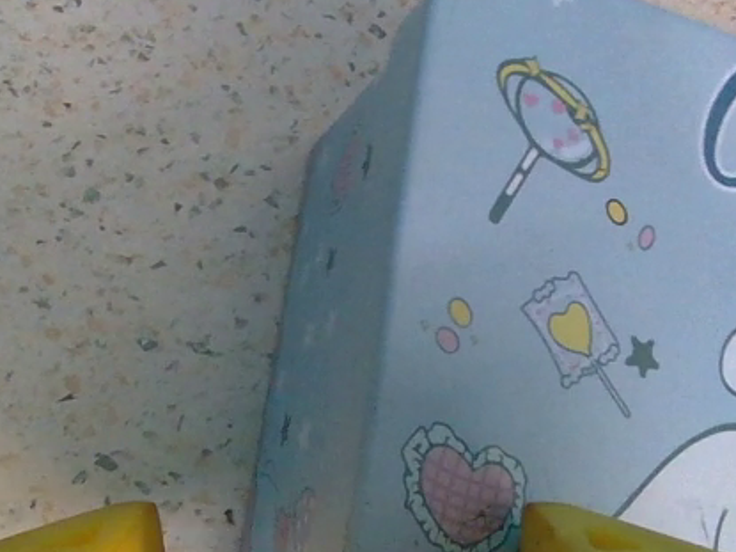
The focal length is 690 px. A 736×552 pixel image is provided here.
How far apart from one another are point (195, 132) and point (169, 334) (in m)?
0.05

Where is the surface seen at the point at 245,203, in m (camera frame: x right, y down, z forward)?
(-0.029, -0.017, 0.161)

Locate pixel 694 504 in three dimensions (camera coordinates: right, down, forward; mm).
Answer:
(49, 34, 105)

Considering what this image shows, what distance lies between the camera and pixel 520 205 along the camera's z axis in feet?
0.33

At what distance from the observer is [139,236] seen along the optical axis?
0.15 m

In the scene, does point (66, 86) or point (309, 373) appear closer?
point (309, 373)

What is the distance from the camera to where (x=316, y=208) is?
0.15 m

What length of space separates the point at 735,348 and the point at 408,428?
56 millimetres

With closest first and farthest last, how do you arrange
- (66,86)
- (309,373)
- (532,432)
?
(532,432) < (309,373) < (66,86)

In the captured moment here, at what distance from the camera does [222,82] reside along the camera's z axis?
0.537ft

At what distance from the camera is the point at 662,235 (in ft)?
0.36

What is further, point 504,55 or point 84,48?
point 84,48

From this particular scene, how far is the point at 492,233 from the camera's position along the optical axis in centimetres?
9.8

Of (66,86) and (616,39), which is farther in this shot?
(66,86)

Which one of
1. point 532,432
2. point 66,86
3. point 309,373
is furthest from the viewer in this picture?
point 66,86

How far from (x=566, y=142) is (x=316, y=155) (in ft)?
0.22

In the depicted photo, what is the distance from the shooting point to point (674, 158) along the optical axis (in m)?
0.11

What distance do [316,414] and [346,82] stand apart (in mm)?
95

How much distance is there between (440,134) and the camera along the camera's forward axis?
0.320 feet

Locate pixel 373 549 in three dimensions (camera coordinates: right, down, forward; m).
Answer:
(0.001, 0.035, 0.087)

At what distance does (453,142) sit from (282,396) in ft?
0.22

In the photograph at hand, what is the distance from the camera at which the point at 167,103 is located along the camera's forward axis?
158mm
